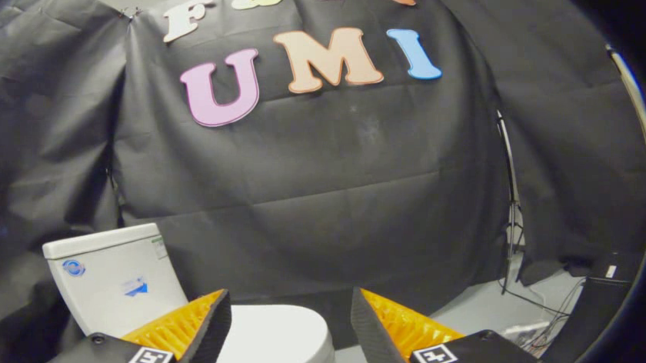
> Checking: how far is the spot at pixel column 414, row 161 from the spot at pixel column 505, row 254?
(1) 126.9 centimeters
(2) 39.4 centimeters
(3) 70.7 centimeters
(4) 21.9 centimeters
3
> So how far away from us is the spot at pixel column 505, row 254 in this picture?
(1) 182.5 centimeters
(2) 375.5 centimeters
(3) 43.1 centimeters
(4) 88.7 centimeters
4
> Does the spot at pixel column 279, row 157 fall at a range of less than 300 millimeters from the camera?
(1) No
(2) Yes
1
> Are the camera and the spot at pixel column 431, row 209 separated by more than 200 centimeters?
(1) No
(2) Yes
1
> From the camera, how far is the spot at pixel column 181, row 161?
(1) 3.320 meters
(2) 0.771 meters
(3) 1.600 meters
2
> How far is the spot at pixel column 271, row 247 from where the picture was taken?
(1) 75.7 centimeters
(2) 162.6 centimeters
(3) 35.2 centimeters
1
